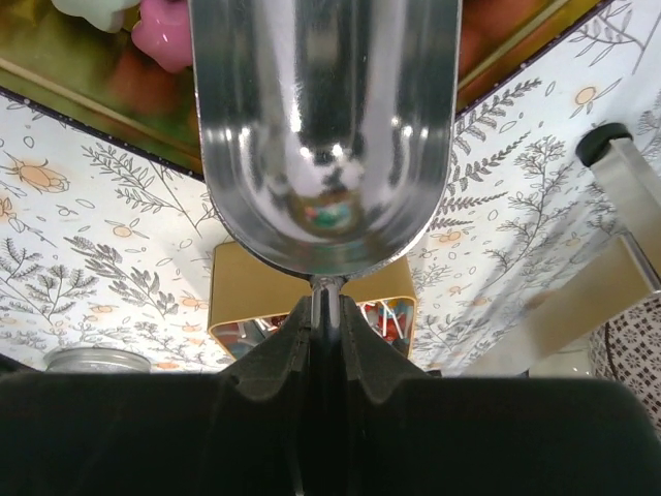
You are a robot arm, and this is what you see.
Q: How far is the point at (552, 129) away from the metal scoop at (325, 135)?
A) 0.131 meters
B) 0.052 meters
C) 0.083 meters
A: A)
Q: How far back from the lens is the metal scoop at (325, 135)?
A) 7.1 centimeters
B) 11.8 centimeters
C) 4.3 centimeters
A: B)
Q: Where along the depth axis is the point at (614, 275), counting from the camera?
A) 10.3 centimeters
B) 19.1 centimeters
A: B)
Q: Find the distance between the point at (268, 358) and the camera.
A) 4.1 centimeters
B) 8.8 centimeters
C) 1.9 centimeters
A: B)
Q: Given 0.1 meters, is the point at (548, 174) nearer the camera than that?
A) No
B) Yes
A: A)
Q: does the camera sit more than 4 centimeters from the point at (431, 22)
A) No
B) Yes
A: B)
